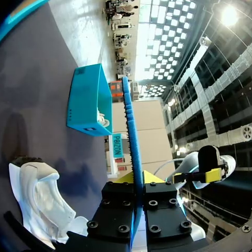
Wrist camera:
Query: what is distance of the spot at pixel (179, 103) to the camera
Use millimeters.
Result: 7713 millimeters
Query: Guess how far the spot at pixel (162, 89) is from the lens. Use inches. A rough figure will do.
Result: 328 inches
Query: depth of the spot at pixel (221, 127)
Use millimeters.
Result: 4255 millimeters
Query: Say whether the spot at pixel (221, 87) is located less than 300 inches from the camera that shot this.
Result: yes
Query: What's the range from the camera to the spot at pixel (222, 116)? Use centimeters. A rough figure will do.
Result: 414 centimeters
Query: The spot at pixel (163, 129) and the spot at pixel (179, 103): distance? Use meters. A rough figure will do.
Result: 6.40 meters
